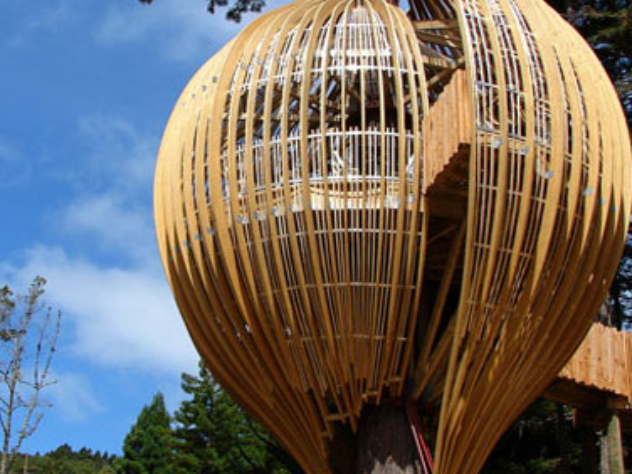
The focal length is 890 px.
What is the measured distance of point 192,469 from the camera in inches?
961

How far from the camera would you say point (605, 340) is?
992 cm

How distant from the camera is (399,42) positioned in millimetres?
6095

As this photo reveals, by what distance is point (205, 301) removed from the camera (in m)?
6.22

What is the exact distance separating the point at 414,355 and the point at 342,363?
1.06m

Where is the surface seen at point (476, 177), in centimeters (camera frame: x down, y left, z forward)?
(-37, -97, 551)

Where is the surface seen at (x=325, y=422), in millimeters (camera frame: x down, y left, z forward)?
(1281, -58, 6246)

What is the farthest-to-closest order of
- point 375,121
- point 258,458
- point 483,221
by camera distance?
point 258,458, point 375,121, point 483,221

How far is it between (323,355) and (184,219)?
1375 mm

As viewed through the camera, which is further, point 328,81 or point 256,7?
point 256,7

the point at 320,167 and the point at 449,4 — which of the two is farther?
the point at 449,4

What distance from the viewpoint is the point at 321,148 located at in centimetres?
569

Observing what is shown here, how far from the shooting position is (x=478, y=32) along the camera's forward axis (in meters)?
5.92

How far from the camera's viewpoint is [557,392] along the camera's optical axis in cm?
1023

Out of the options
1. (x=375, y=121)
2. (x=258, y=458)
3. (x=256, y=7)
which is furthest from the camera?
(x=258, y=458)

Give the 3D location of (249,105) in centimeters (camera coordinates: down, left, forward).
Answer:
(-89, 45, 595)

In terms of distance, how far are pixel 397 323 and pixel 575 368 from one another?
14.4 feet

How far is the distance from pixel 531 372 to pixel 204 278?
227 cm

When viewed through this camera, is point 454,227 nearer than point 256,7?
Yes

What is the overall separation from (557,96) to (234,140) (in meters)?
2.10

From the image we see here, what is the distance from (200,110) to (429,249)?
6.74ft

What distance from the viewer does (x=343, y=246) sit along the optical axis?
5.63 m

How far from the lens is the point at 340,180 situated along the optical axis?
5.64 m
